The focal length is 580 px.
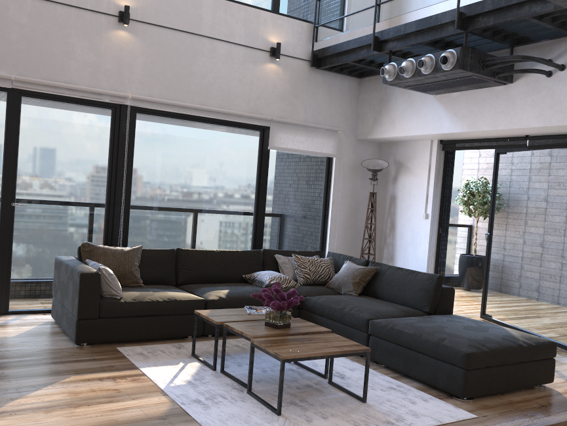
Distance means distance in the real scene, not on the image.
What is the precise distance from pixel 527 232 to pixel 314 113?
2.75 metres

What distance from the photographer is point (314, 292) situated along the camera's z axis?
18.5ft

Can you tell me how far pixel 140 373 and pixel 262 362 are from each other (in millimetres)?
938

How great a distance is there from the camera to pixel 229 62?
20.6 ft

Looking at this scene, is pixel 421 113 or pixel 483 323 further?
pixel 421 113

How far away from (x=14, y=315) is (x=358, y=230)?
13.3 feet

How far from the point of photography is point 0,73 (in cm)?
508

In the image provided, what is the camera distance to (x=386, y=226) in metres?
7.28

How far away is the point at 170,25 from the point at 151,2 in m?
0.28

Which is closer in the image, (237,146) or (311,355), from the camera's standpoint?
(311,355)

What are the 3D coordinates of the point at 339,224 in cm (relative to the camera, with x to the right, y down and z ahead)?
(69, 15, 720)

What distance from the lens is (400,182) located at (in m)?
7.10

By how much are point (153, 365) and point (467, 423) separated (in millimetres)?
2136

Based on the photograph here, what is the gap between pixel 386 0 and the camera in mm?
5733

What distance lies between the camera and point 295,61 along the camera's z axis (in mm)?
6714

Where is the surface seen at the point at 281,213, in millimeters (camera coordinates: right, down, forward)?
(-23, 0, 6848)

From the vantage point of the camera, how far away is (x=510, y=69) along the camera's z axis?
5.32 metres

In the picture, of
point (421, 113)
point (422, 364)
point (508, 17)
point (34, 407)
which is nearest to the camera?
point (34, 407)

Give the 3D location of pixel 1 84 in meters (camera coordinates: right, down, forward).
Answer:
(-2.47, -1.13, 5.12)

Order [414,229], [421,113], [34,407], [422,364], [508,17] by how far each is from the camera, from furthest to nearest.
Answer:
[414,229] → [421,113] → [508,17] → [422,364] → [34,407]

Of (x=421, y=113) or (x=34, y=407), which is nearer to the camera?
(x=34, y=407)

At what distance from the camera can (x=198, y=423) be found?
10.4 ft

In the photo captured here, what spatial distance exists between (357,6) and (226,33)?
4.66ft
